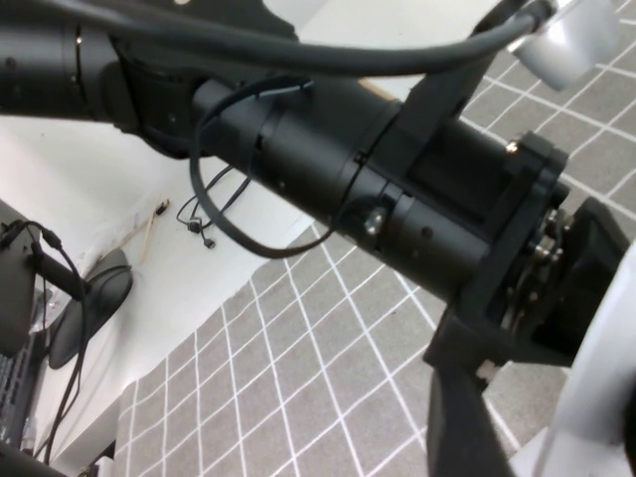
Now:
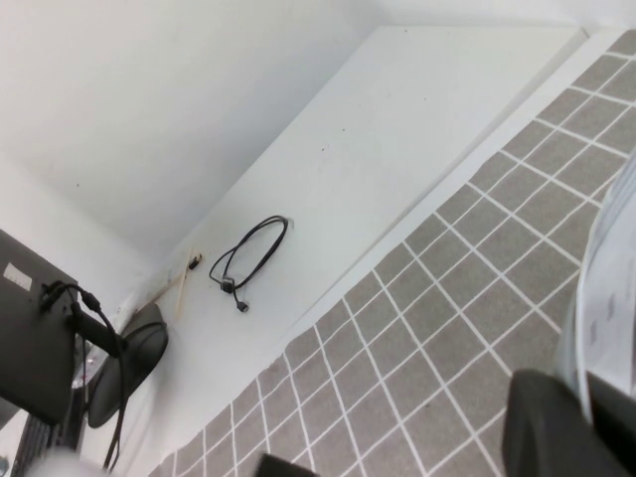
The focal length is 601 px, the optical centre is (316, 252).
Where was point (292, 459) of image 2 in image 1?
[255, 375]
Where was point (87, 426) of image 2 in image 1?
[48, 368]
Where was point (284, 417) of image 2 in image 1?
[249, 339]
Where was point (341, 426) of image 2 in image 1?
[306, 341]
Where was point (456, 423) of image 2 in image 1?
[421, 326]
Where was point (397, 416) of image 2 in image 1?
[363, 326]
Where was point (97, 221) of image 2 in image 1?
[62, 171]
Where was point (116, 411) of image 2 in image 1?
[76, 354]
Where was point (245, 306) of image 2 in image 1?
[212, 243]
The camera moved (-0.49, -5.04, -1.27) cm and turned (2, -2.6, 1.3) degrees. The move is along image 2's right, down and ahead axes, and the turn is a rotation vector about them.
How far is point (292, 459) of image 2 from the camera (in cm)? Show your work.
In image 1: (255, 375)
Lens distortion: small
With the camera's turn undone = (255, 375) rotated by (-2, 2.6, -1.3) degrees = (285, 398)
Parallax in y = 398 - 459 = -61 px
Pixels from centre = 398 - 252 = 146 px
Depth = (focal length × move down - pixels from centre × move ahead) / parallax = (601 × (-5.04) - 146 × (-1.27)) / (-61) = (-3029.04 - (-185.42)) / (-61) = -2843.62 / (-61) = 46.6 cm
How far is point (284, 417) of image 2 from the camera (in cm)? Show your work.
In image 1: (249, 339)
Lens distortion: small
With the camera's turn undone = (249, 339) rotated by (-2, 2.6, -1.3) degrees = (278, 361)
Parallax in y = 361 - 417 = -56 px
Pixels from centre = 361 - 252 = 109 px
Depth = (focal length × move down - pixels from centre × move ahead) / parallax = (601 × (-5.04) - 109 × (-1.27)) / (-56) = (-3029.04 - (-138.43)) / (-56) = -2890.61 / (-56) = 51.6 cm
